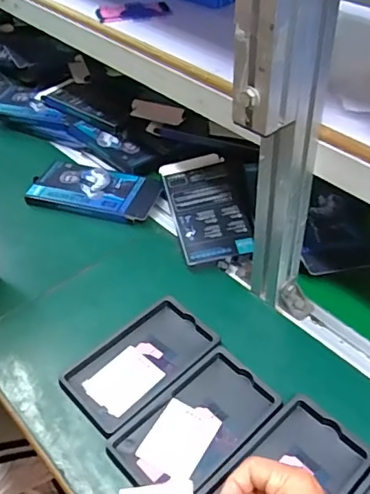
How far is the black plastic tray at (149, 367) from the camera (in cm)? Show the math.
Endpoints: (81, 410), (193, 315)
True size ≈ 16.0 cm
Apparent size = √((193 - 81)² + (410 - 315)²) = 147 px
Focal length ≈ 510 px
Distance from the camera = focal length × true size / apparent size = 510 × 16.0 / 147 = 55.5 cm
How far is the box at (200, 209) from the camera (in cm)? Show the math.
Endpoints: (199, 156), (225, 259)
True size ≈ 14.8 cm
Apparent size = √((225 - 199)² + (259 - 156)²) = 106 px
Distance from the camera = focal length × true size / apparent size = 510 × 14.8 / 106 = 71.2 cm
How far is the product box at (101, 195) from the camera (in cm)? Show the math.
Endpoints: (33, 179), (154, 202)
True size ≈ 18.8 cm
Apparent size = √((154 - 33)² + (202 - 179)²) = 123 px
Distance from the camera = focal length × true size / apparent size = 510 × 18.8 / 123 = 78.0 cm
